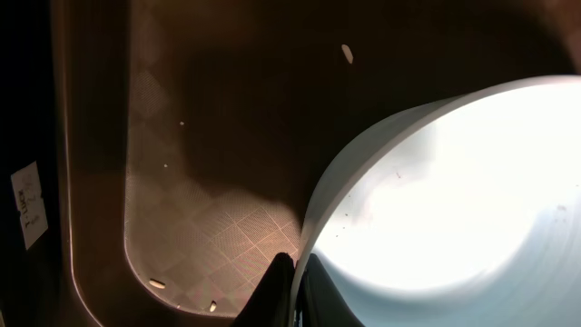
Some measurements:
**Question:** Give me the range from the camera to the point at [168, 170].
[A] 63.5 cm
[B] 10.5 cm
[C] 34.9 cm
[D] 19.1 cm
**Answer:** [B]

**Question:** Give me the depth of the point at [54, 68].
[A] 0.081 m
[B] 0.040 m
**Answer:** [A]

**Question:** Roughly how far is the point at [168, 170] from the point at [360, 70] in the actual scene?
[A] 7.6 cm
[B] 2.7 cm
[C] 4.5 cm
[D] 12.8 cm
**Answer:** [A]

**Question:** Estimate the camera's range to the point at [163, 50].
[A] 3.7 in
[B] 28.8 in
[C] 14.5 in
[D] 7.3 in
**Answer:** [A]

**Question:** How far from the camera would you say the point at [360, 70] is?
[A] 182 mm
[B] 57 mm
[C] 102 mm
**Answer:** [C]

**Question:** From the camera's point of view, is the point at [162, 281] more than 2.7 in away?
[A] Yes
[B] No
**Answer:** [A]

